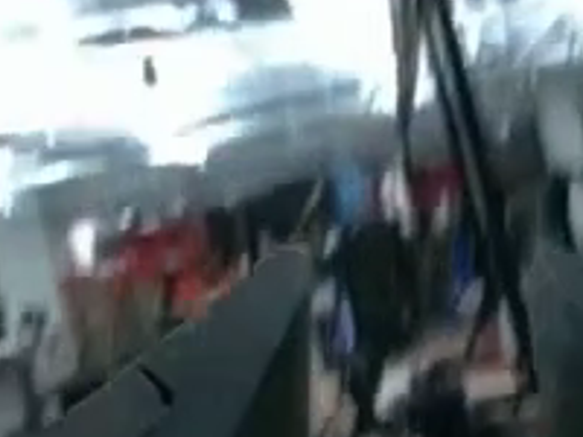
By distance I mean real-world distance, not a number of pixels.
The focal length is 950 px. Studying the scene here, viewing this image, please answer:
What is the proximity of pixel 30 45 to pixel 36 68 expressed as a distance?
0.105m

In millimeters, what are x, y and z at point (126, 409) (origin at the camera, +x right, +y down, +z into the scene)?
(-12, 13, 70)

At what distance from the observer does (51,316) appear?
4205 millimetres

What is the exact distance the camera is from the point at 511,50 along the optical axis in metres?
3.632

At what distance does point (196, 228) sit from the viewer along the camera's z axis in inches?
165.70

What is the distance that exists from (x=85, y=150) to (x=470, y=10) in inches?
70.23

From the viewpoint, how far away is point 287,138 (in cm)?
423.0

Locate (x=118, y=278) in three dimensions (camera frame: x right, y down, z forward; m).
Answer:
(-0.747, 0.253, 4.212)

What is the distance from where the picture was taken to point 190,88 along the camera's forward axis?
4.189 m

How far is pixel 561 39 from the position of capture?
3.609 meters

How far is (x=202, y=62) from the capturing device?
4181 millimetres

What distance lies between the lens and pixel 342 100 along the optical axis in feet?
14.007

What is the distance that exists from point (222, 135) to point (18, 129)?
890 mm

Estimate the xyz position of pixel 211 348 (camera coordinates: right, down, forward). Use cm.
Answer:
(-0.6, 1.1, 8.0)

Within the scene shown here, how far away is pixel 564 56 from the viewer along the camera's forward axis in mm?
3611
